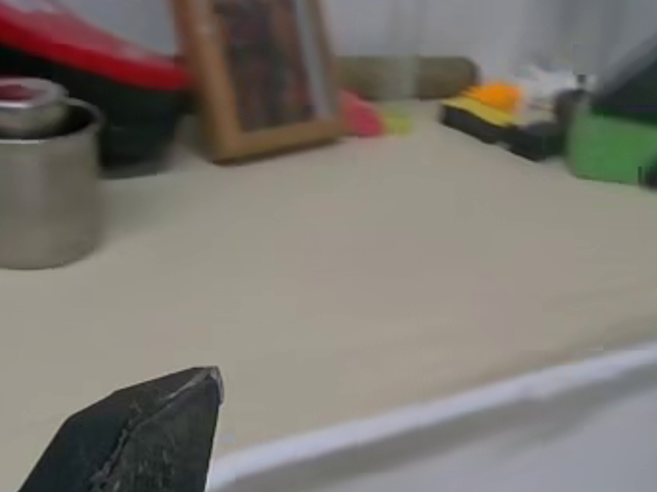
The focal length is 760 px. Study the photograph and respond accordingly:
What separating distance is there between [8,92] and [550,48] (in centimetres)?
60.0

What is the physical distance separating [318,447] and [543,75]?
0.704 metres

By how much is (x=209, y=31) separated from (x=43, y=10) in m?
0.103

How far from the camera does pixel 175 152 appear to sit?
22.60 inches

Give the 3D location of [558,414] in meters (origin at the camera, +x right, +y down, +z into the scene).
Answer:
(0.058, 0.042, 0.182)

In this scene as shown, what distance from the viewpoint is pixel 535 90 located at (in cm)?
77.8

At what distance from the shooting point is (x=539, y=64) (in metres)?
0.814

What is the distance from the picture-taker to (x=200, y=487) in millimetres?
95

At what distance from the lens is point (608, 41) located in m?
0.794

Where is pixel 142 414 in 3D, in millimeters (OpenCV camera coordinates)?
(-19, 18, 80)

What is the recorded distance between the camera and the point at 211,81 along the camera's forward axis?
54.4 centimetres

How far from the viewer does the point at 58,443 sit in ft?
0.249

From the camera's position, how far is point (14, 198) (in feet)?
1.287

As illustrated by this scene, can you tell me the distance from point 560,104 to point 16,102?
1.659ft

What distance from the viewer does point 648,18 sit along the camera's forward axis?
884mm

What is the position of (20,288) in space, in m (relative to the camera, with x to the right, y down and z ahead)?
(-0.152, 0.022, 0.393)
